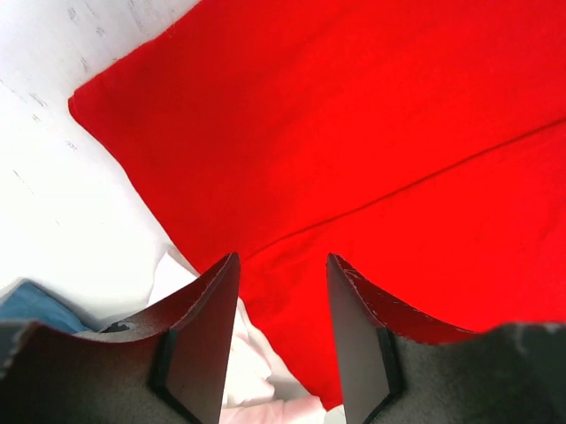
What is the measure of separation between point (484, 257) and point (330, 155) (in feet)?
0.416

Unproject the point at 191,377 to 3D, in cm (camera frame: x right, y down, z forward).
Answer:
(-2.1, 3.6, 7.7)

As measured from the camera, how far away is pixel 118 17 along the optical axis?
0.155 meters

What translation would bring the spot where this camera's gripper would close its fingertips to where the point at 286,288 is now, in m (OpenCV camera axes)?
(0.003, 0.034, 0.098)

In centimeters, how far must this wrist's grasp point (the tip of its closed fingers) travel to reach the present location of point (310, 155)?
7.1

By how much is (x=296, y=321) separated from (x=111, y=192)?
16.2 cm

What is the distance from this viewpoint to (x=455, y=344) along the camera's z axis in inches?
1.57

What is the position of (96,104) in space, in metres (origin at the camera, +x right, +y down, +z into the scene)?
(-0.099, -0.060, 0.178)

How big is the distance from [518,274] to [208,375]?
229mm

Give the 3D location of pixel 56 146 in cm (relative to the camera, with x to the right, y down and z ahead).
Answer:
(-13.0, -4.1, 19.2)

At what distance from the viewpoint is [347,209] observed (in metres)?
0.211

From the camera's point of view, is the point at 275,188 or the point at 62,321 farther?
the point at 62,321

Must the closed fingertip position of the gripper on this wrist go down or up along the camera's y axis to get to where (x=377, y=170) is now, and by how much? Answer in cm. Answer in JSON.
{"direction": "up", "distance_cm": 4.4}

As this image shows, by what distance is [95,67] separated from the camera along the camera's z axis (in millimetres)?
168

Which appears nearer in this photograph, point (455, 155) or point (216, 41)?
point (216, 41)

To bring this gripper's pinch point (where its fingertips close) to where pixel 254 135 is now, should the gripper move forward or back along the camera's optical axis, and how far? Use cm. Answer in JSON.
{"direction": "forward", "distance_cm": 4.1}

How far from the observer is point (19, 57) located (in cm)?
16.5

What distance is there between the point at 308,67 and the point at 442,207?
11.4 centimetres

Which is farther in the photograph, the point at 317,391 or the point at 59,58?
the point at 317,391

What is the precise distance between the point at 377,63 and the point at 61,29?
15.1 cm

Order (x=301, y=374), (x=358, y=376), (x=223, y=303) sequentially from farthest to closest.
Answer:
(x=301, y=374)
(x=223, y=303)
(x=358, y=376)

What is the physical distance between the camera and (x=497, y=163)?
0.188 metres

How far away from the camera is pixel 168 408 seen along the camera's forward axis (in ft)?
0.222

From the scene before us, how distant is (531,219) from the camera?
0.681ft

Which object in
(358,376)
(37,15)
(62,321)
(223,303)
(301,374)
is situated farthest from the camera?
(301,374)

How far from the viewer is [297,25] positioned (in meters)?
0.158

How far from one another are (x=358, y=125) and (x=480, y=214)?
0.095 m
